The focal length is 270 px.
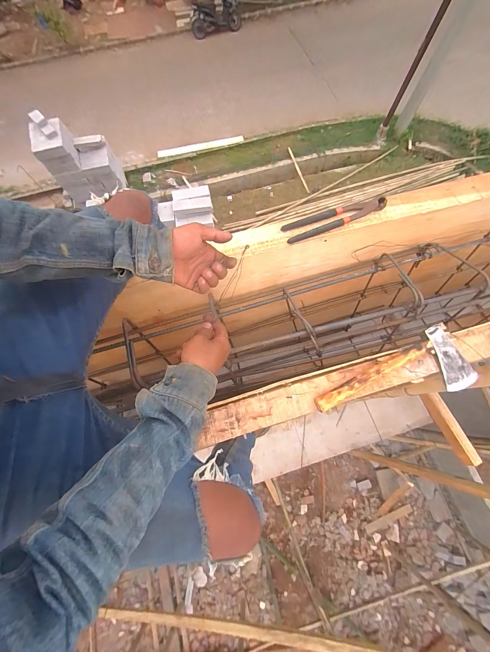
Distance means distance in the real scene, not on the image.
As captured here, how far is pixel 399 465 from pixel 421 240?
1.516 metres

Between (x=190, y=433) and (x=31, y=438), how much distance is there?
0.692ft

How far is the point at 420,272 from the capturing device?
0.773 metres

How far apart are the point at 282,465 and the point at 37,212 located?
2.331 metres

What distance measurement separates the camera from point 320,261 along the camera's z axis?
0.601 meters

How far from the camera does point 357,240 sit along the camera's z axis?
0.570 m

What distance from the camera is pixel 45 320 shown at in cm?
39.7

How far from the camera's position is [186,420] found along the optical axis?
0.311 m

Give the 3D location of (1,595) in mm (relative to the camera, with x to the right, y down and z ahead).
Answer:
(-171, 189, 195)

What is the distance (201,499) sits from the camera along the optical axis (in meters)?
0.394

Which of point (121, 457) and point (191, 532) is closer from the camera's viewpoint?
point (121, 457)

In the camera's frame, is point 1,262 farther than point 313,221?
No

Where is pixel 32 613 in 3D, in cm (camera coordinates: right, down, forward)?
(-15.6, 21.1, 20.4)

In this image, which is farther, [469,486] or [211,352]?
[469,486]

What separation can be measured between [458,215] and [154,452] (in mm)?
719

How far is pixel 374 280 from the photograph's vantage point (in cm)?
77.1

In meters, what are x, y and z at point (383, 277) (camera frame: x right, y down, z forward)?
(0.395, -0.139, 0.765)

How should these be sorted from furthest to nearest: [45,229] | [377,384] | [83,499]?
[377,384] > [45,229] > [83,499]

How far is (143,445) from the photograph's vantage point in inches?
11.58

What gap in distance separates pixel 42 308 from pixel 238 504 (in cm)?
42.1

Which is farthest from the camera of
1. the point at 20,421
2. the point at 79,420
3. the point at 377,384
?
the point at 377,384

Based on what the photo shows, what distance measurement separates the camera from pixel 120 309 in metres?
0.575

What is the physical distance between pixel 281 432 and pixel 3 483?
2215 mm
